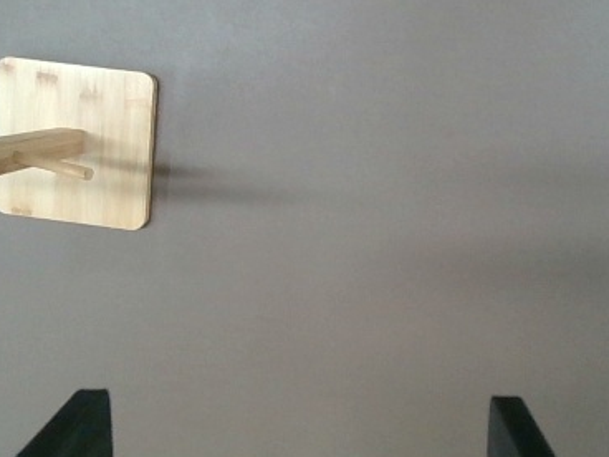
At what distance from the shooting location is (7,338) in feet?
2.366

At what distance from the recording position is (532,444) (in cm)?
12.5

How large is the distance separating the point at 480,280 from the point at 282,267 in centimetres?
20.4

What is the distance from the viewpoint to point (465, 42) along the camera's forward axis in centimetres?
60.1

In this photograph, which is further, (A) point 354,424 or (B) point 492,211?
(A) point 354,424

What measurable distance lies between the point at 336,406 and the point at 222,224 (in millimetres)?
230

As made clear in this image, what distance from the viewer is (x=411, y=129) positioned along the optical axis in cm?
62.5

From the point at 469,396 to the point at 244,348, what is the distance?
243 millimetres

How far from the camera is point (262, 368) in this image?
697 millimetres

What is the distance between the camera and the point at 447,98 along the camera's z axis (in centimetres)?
61.4

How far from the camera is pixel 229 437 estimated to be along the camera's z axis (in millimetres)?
719

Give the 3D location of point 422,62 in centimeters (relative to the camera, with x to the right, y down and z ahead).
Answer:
(11.5, -16.2, 60.9)

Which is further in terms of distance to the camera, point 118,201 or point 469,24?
point 118,201

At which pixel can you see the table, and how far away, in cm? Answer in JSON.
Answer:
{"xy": [300, 452], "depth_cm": 71.4}

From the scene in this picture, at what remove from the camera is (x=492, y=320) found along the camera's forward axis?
0.658m

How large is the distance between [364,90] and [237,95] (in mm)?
127

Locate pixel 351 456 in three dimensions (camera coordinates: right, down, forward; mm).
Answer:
(52, 246, 708)

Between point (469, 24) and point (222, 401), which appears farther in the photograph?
point (222, 401)
